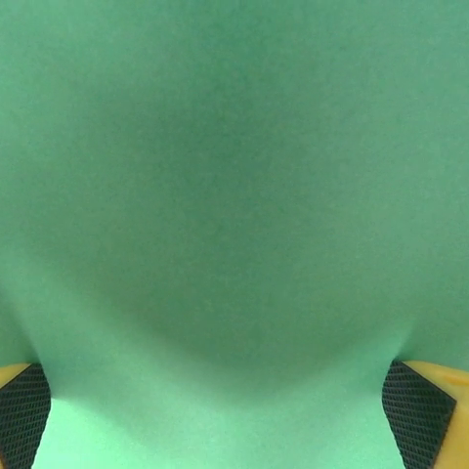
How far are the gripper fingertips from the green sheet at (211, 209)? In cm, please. The distance from the fingertips to the green sheet at (211, 209) is 4.7 centimetres.
